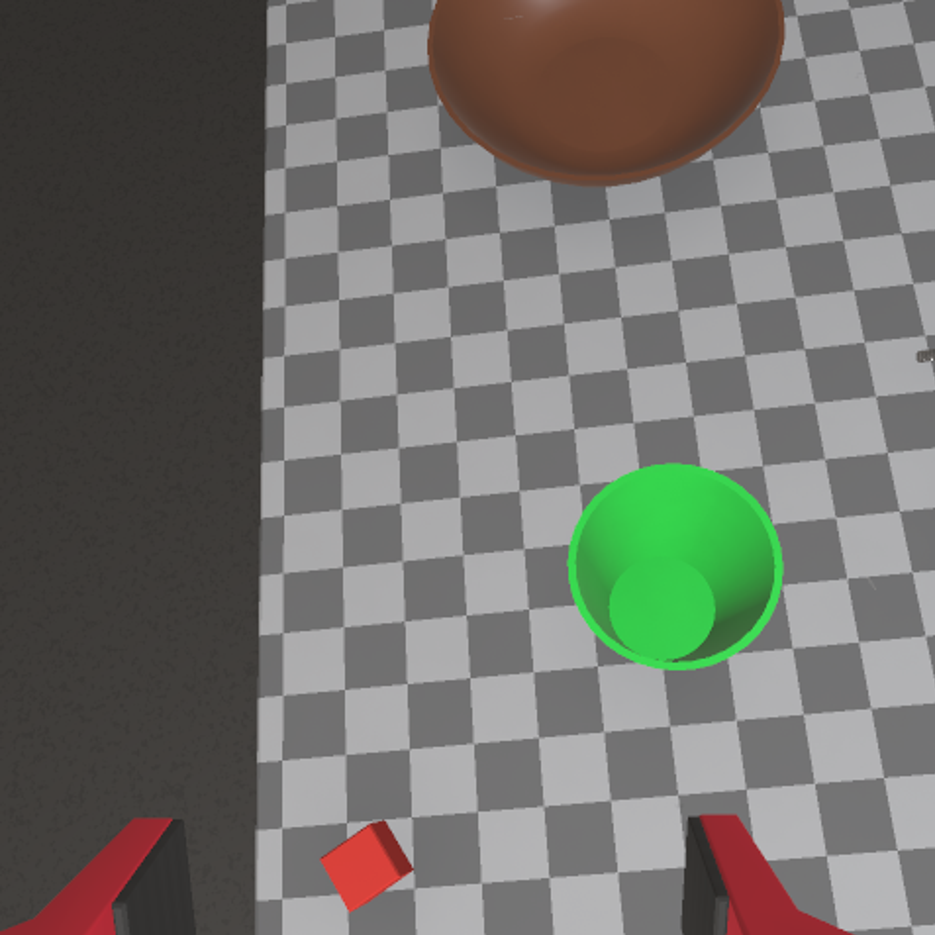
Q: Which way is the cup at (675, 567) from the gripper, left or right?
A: The cup at (675, 567)? right.
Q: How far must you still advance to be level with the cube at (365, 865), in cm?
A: Estimated 21.5 cm.
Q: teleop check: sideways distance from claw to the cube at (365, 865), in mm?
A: 57 mm to the left, approximately.
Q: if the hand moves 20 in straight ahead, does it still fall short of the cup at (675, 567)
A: Nope.
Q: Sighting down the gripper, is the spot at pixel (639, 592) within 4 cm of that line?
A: Nope.
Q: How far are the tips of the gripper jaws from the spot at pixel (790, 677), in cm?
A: It's 30.3 cm.
